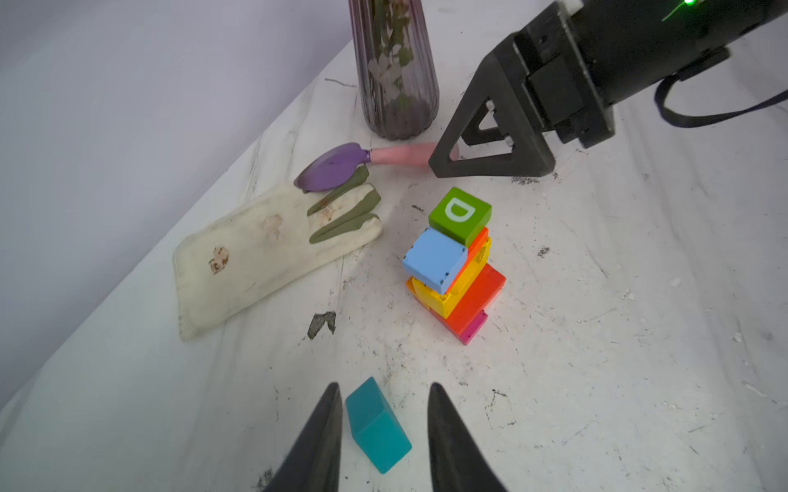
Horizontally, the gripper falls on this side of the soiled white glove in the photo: right
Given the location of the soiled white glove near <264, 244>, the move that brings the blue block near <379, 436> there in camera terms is 136 millimeters to the left, 130 millimeters up and 118 millimeters forward.
